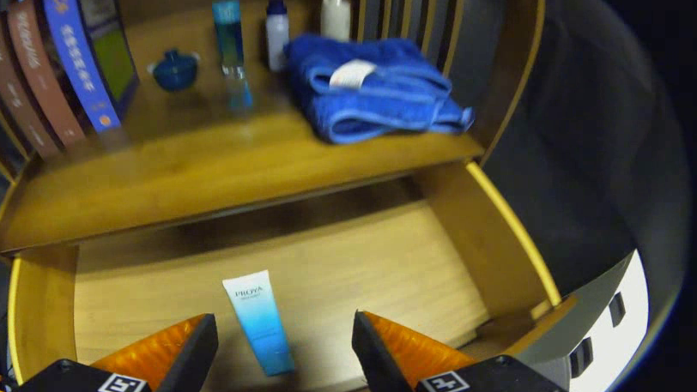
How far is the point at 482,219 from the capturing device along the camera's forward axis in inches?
11.07

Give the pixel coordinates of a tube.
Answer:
[259,321]

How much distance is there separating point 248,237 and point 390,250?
0.163 m

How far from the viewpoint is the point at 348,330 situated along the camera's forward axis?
0.811 ft

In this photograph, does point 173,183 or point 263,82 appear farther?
point 263,82

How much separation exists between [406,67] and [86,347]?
1.638 feet

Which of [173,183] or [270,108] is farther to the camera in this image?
[270,108]

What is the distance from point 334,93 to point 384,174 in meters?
0.094

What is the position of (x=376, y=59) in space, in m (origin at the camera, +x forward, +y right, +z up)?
(0.268, 0.037, 0.166)

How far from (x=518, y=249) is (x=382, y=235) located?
0.159 meters

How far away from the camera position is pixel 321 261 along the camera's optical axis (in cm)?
29.4

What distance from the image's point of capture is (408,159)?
25.8 centimetres

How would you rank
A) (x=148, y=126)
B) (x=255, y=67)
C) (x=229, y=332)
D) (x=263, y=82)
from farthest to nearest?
(x=255, y=67)
(x=263, y=82)
(x=148, y=126)
(x=229, y=332)

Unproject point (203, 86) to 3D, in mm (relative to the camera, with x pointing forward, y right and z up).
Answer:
(332, -197, 184)

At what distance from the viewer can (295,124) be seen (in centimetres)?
27.8

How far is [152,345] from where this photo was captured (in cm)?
8.2

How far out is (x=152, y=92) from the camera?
0.318 m

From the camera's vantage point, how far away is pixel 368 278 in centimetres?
28.8
